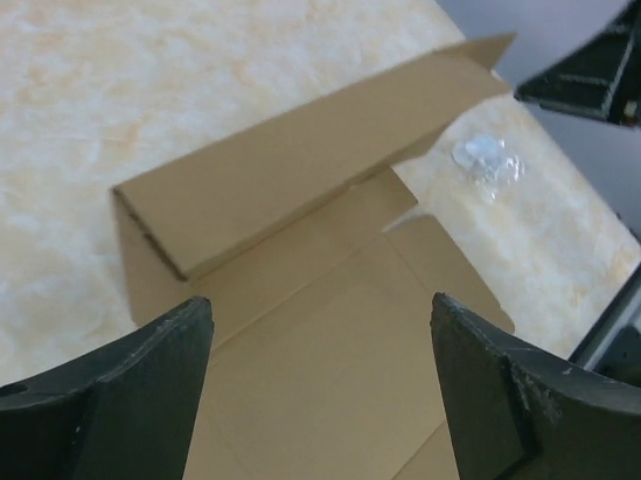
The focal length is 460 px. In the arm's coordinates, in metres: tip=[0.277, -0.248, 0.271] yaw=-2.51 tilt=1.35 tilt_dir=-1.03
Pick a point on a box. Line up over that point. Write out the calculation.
Box: pixel (322, 431)
Where the gripper would land: (211, 406)
Gap right in the image ≈ 0.095 m
Gap up in the image ≈ -0.015 m
Image right, in the arm's axes = (cos(yaw), sin(yaw)) = (cos(-2.51), sin(-2.51)) = (-0.807, -0.590)
Image up, in the arm's axes = (-sin(yaw), cos(yaw)) = (0.590, -0.807)
Move = gap right × image right + gap up × image up = 0.095 × (-0.807, -0.590) + (-0.015) × (0.590, -0.807) = (-0.086, -0.044) m
New position = tip + move = (0.277, -0.248) + (-0.086, -0.044) = (0.191, -0.292) m
Length of the move = √((-0.086)² + (-0.044)²) = 0.097 m
Lined up already (within 0.02 m)? 0.097 ≥ 0.02, so no
